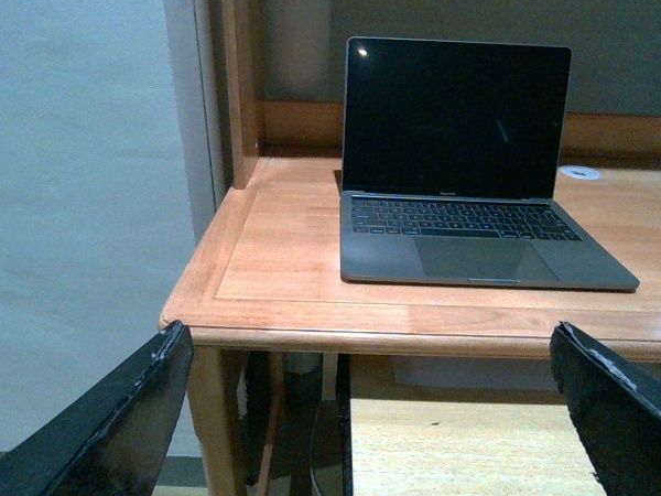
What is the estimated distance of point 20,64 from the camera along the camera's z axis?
0.536 m

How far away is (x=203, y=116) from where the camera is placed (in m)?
0.620

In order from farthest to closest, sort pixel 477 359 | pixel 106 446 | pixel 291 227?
pixel 291 227 > pixel 477 359 > pixel 106 446

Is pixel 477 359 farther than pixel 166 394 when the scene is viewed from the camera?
Yes

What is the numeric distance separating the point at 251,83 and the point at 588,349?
0.635m

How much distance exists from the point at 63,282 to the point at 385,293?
54.9cm

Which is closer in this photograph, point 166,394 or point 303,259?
point 166,394

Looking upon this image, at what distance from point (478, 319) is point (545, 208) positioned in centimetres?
26.5

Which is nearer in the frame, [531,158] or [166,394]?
[166,394]

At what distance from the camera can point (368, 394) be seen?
14.94 inches

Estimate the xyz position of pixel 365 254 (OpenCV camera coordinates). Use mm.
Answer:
(35, 6, 449)

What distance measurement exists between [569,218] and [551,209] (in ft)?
0.091

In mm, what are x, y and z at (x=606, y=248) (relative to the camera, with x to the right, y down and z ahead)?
(312, 1, 491)

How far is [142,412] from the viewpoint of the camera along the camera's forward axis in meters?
0.079

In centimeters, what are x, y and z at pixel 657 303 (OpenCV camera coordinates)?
(30.1, 5.1, 39.9)

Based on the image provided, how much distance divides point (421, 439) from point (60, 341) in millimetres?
669

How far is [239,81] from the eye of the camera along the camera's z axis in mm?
573

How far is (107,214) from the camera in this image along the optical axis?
632 millimetres

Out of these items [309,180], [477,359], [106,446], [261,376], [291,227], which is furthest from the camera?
[261,376]

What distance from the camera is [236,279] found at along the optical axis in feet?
1.380

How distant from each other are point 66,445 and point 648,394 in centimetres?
9.4

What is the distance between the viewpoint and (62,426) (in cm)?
6.8

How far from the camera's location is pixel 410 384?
1.277ft
